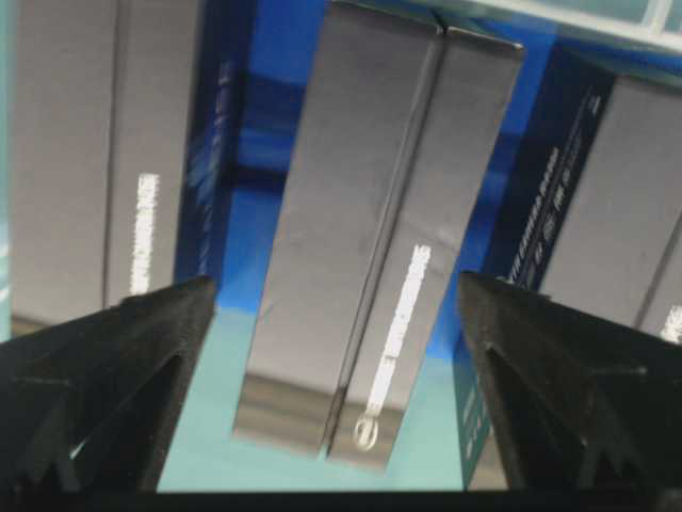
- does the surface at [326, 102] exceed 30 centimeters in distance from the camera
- no
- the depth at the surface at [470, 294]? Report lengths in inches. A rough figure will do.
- The distance from the camera to the surface at [470, 294] is 6 inches.
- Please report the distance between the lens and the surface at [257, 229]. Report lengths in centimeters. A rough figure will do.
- The distance between the lens and the surface at [257, 229] is 30 centimeters.
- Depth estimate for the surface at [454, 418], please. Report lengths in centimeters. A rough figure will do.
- The z-distance from the camera to the surface at [454, 418] is 37 centimeters.
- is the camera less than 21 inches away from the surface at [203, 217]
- yes
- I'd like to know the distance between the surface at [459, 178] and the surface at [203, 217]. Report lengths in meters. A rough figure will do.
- distance from the surface at [459, 178] to the surface at [203, 217] is roughly 0.10 meters
